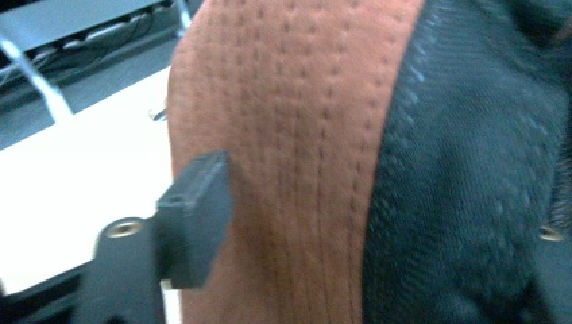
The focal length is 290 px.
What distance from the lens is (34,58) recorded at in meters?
1.547

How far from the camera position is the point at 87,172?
1.053 feet

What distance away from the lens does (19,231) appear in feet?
0.920

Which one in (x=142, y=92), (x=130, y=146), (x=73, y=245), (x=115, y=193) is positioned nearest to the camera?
(x=73, y=245)

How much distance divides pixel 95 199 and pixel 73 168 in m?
0.060

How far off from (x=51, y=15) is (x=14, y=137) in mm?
551

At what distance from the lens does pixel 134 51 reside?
5.405ft

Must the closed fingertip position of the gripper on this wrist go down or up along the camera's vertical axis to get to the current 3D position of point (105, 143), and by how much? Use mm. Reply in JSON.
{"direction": "up", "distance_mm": 30}

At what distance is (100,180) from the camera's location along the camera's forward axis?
12.30 inches

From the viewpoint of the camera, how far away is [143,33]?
5.812 ft

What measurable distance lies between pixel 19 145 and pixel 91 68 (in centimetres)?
150.1

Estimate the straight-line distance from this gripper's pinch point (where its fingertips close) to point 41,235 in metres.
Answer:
0.298

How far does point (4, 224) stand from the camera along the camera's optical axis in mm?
286

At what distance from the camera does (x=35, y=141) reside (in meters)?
0.359

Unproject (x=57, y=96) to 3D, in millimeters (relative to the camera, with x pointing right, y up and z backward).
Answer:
(-1099, 317, -1394)

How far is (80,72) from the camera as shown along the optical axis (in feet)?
5.101

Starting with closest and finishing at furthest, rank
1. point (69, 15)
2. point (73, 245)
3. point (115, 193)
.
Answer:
point (73, 245) < point (115, 193) < point (69, 15)

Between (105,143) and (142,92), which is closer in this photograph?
(105,143)

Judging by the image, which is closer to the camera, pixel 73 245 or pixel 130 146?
pixel 73 245

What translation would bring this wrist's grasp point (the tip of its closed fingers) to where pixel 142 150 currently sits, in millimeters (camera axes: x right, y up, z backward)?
(-175, 21, -221)

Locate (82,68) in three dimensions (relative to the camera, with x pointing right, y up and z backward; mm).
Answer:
(-1105, 512, -1578)

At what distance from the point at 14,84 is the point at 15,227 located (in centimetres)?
177.0

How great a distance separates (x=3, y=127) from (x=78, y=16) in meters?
0.605

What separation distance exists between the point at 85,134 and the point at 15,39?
1309 mm

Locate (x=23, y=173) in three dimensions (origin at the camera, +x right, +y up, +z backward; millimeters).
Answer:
(-295, -12, -327)

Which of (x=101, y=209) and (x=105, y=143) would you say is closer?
(x=101, y=209)
